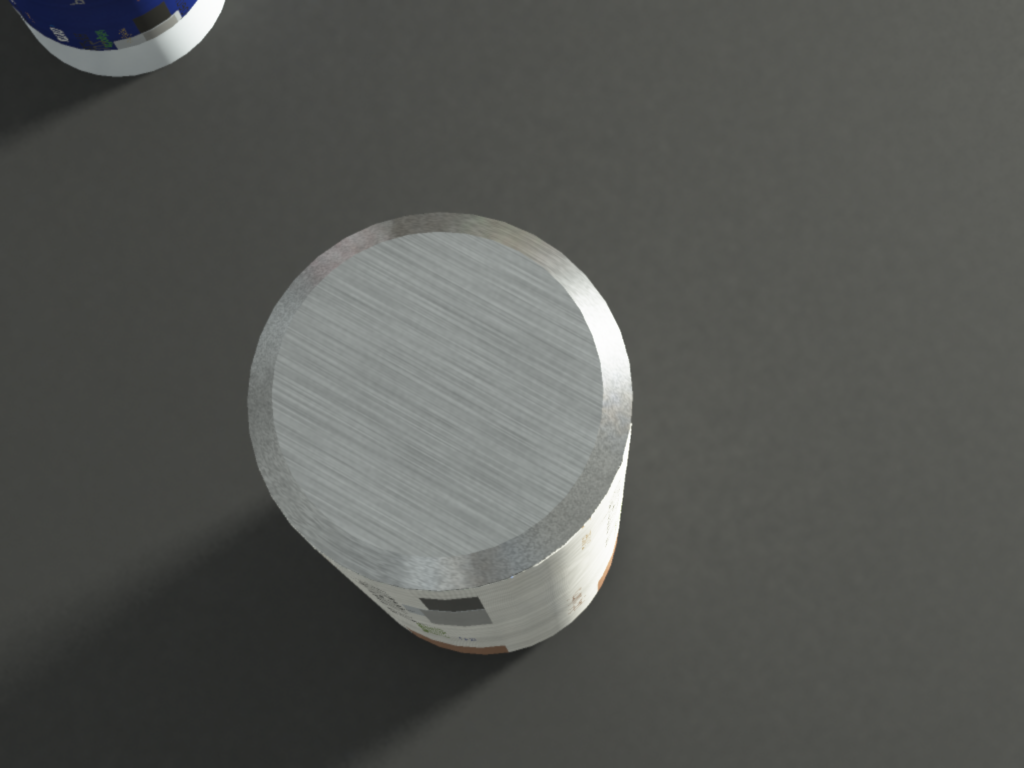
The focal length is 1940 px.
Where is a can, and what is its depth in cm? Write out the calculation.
Pixel: (449, 426)
Endpoints: (333, 563), (587, 278)
Apparent span = √((587 - 333)² + (563 - 278)²) = 382 px
True span ≈ 5.2 cm
Distance from the camera = focal length · true span / apparent span = 1940 · 5.2 / 382 = 26.4 cm
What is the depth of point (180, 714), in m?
0.388
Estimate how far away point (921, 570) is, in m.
0.388
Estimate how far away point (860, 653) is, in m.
0.386
